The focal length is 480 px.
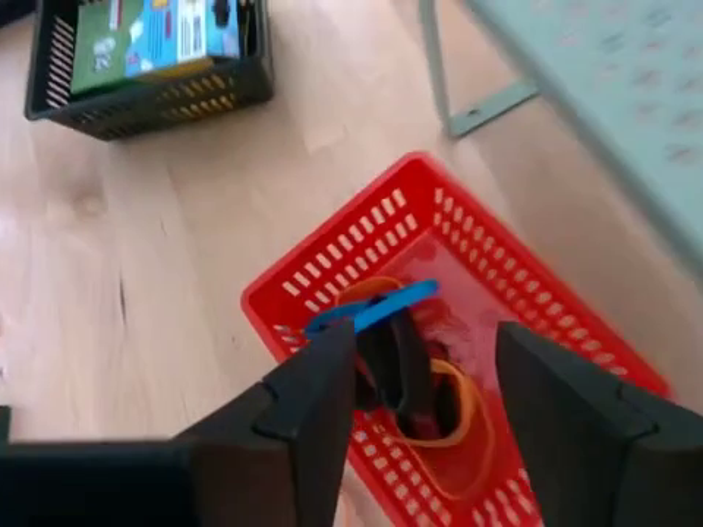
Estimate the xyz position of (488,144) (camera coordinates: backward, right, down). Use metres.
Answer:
(-0.280, 0.083, -0.072)

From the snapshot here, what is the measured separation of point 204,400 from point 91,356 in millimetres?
83

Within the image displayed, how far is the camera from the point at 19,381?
0.31 metres

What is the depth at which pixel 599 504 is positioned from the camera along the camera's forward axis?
2.51 inches

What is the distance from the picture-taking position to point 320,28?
0.34 m

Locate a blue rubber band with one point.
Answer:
(375, 309)

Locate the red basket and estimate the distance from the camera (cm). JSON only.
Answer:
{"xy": [448, 278], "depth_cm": 25.8}

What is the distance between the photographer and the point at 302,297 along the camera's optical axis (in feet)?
0.81

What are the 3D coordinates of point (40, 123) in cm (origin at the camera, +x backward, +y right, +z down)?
(-37.7, -23.6, -10.6)

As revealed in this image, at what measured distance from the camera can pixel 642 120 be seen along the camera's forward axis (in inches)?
4.67

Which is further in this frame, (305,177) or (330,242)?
(305,177)

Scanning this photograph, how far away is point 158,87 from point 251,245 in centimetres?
11.4

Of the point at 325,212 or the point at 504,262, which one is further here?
the point at 325,212

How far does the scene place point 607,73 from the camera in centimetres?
12.5

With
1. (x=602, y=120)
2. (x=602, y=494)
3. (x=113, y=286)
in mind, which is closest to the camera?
(x=602, y=494)

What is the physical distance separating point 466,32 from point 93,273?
291 mm

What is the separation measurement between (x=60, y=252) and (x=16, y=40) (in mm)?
214

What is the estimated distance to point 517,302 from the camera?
9.21 inches

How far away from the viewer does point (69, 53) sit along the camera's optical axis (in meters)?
0.33
